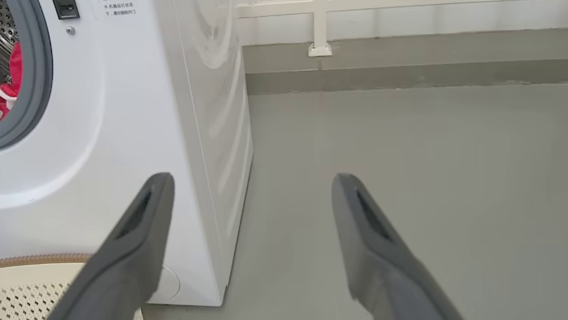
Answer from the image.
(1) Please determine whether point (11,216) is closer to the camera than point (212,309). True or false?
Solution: true
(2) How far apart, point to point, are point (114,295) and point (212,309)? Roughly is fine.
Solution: about 22 inches
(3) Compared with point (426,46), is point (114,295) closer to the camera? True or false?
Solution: true
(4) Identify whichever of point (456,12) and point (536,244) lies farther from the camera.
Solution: point (456,12)
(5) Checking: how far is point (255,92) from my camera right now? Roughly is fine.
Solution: about 47 inches
